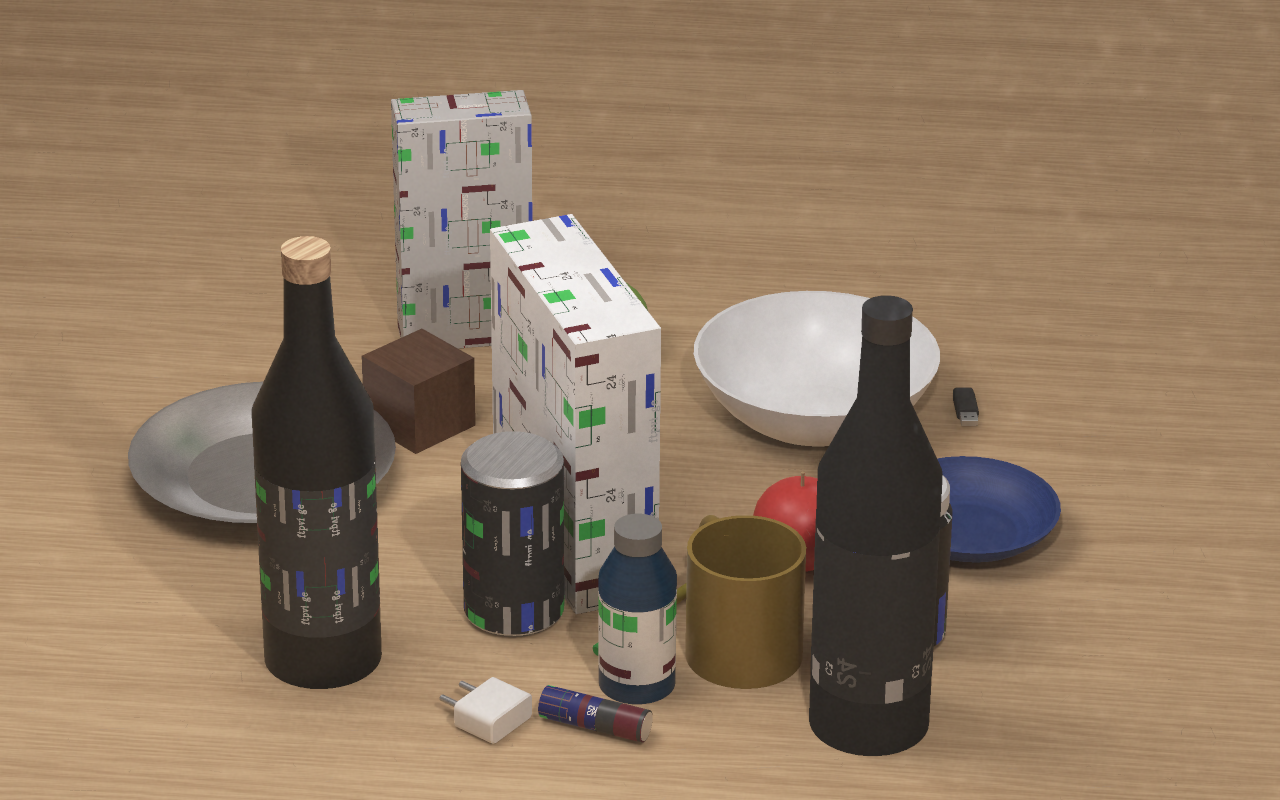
the battery seen at <595, 713> depth value: 2.5 m
depth of the spot at pixel <407, 281>: 2.9 m
the USB stick seen at <966, 406> camera depth: 2.8 m
farther of the spot at pixel <1178, 367> and the bottle seen at <315, 492>: The spot at pixel <1178, 367>
line length the bottle seen at <315, 492> to the USB stick seen at <966, 406>: 0.6 m
the bowl seen at <996, 508> depth estimate: 2.7 m
farther from lens, the spot at pixel <486, 763> or the spot at pixel <944, 277>: The spot at pixel <944, 277>
camera-to-spot at pixel <444, 85> distance: 3.3 m
